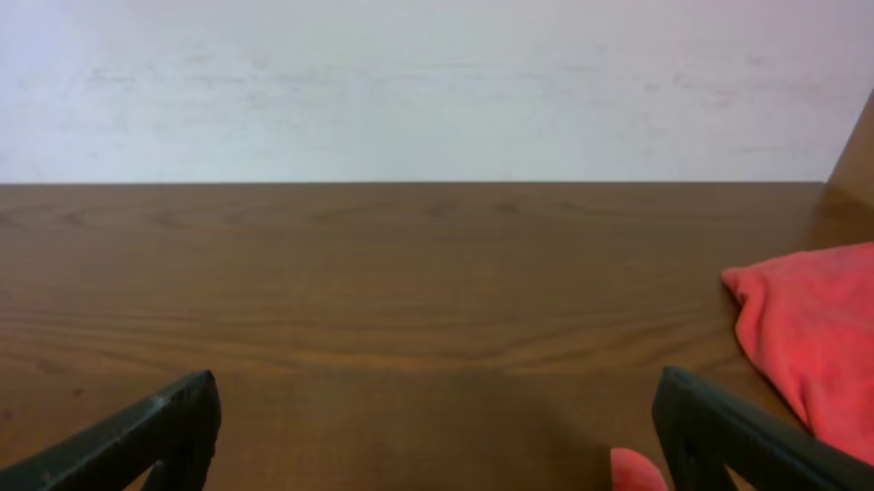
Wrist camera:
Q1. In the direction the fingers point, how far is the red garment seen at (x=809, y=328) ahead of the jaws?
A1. 216 mm.

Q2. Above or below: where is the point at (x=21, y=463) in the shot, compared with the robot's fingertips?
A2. Below.

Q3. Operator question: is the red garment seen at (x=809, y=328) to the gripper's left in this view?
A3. Nope.

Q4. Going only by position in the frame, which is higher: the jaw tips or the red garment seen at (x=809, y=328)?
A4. The red garment seen at (x=809, y=328).

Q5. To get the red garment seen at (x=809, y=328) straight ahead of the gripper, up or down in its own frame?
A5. Down.

